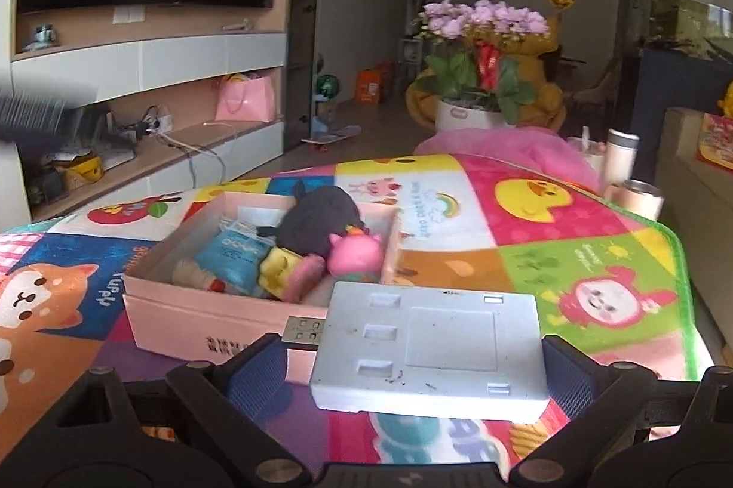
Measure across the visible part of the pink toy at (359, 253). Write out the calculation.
Actual size ≈ 4.5 cm
Endpoints: (329, 255), (383, 253)
Size in pixels = √((383 − 329)² + (255 − 253)²) = 54 px
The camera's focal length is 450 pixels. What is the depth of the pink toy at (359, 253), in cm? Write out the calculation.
Depth = focal length × actual size / size in pixels = 450 × 4.5 / 54 = 37.5 cm
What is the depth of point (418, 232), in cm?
55.7
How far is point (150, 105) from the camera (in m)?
1.796
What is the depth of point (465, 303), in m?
0.134
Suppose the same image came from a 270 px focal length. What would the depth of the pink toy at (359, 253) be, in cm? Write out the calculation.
Depth = focal length × actual size / size in pixels = 270 × 4.5 / 54 = 22.5 cm
